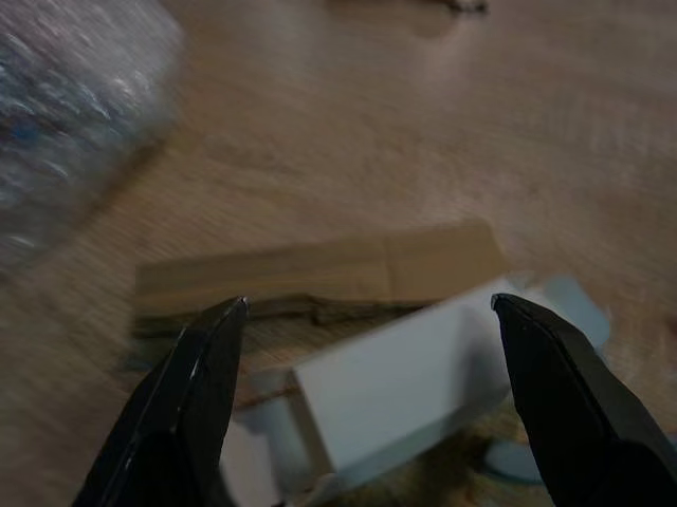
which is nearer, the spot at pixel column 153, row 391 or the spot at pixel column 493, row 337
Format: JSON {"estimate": "spot at pixel column 153, row 391"}
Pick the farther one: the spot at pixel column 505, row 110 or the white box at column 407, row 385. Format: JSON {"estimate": "spot at pixel column 505, row 110"}
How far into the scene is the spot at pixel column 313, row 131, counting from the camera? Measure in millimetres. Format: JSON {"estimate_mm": 242}
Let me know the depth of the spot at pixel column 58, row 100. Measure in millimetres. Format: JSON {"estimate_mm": 168}
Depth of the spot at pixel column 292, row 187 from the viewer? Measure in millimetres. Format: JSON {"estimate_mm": 211}
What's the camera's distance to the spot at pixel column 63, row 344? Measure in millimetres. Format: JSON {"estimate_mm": 152}
